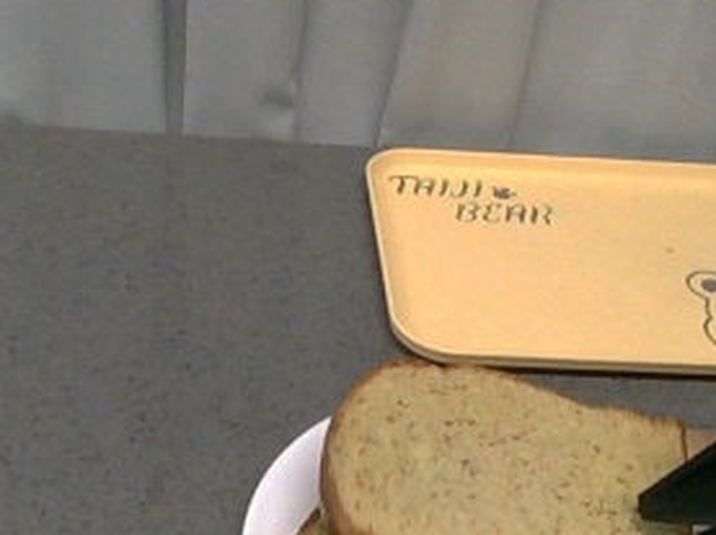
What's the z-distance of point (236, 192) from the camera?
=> 68.7 cm
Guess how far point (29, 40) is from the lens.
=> 70.2 cm
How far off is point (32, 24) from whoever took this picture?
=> 69.5 cm
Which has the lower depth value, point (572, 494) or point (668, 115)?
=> Point (572, 494)
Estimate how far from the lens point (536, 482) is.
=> 38.6 cm
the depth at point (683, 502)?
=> 37.1 cm
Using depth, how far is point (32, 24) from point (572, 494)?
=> 50.0 cm
